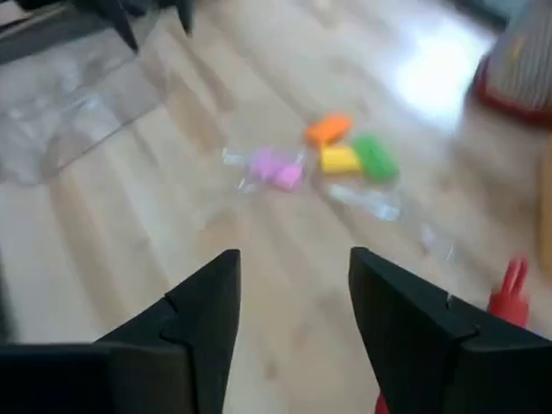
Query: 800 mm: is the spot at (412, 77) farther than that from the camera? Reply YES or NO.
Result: NO.
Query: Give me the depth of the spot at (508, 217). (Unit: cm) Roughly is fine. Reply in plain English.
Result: The spot at (508, 217) sits 39 cm from the camera.
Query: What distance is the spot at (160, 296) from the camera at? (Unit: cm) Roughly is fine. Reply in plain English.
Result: From where the picture was taken, the spot at (160, 296) is about 35 cm away.
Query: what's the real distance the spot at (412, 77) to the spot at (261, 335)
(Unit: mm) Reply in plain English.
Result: The straight-line distance between the spot at (412, 77) and the spot at (261, 335) is 397 mm.
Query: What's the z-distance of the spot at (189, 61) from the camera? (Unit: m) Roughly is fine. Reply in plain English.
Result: The depth of the spot at (189, 61) is 0.54 m.
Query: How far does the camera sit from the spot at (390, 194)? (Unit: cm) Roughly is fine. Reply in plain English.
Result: The camera is separated from the spot at (390, 194) by 41 cm.
